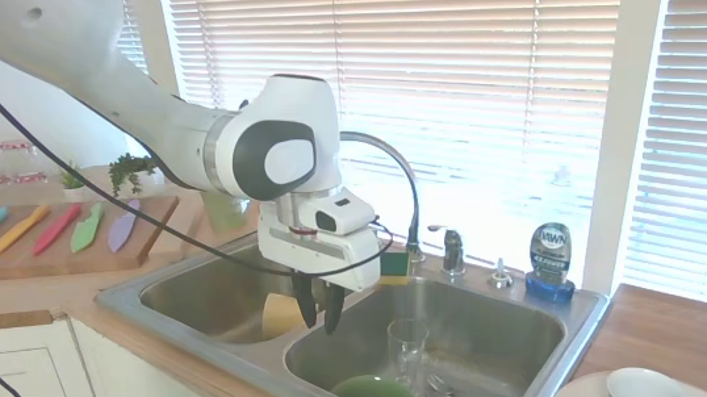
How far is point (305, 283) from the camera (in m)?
0.735
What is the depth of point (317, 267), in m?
0.682
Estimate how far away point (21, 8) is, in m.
0.334
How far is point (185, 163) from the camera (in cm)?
56.5
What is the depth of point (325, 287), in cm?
69.9
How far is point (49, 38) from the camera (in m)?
0.354
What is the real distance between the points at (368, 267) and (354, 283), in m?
0.027
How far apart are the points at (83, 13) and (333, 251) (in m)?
0.362
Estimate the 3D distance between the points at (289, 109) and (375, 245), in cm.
19.0
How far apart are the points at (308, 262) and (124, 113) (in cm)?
27.5
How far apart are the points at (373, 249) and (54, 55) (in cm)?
37.6
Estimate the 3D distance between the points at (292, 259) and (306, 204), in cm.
11.4
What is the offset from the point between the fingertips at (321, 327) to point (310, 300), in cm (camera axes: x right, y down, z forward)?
-1.5, -4.1, -0.4
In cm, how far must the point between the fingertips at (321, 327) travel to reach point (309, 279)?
7.5
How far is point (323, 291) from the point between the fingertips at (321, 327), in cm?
7.8
